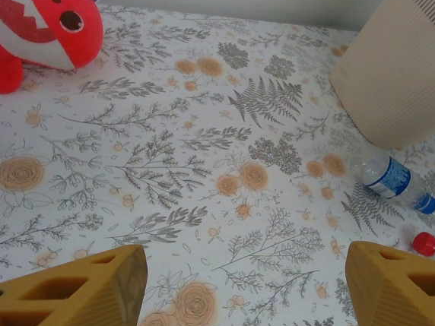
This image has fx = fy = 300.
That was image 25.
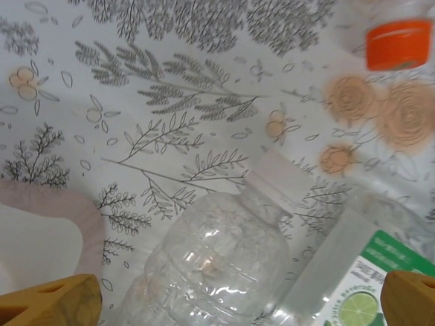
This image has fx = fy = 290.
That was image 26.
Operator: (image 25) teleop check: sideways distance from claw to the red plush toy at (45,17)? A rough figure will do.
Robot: 208 millimetres left
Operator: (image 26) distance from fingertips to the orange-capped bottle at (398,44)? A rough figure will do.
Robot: about 135 millimetres
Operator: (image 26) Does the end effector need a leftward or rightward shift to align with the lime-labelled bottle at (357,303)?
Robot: right
